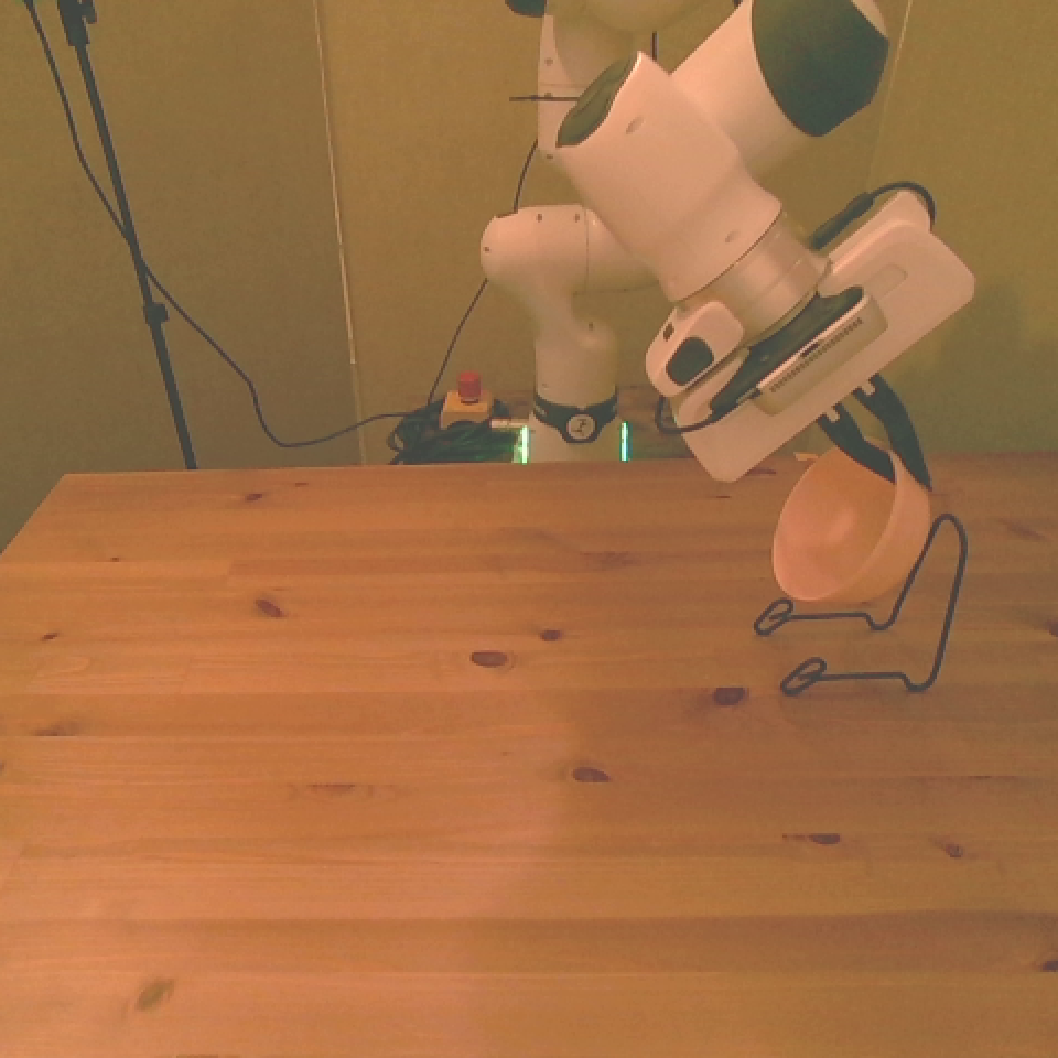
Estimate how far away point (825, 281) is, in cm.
54.7
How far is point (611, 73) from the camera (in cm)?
52.0
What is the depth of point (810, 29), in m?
0.506
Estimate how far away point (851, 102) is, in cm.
52.9
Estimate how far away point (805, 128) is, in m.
0.547
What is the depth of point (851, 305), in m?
0.553
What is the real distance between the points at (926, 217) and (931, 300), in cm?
5.1
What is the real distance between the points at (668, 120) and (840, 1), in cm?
12.2
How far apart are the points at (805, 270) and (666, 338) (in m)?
0.095
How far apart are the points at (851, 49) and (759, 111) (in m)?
0.057
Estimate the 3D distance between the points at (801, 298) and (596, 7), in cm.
35.9
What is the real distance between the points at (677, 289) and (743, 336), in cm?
5.1
